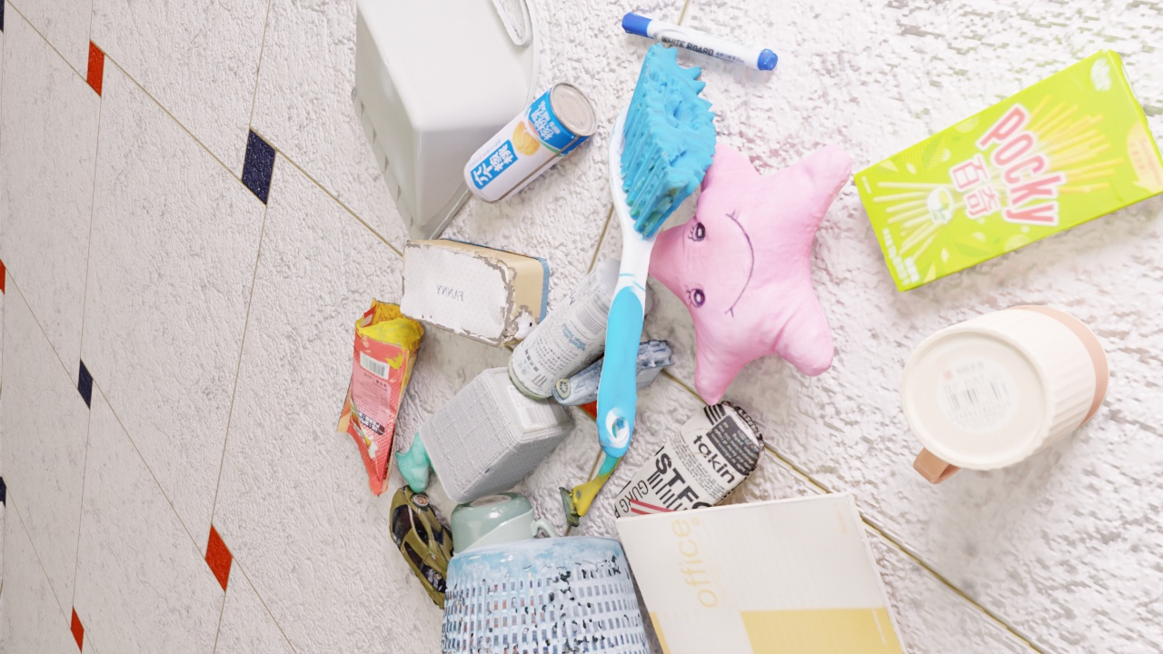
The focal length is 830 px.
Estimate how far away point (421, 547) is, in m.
0.918
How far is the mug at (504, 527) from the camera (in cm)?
81.3
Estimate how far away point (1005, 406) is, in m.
0.438
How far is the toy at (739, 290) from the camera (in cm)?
60.5
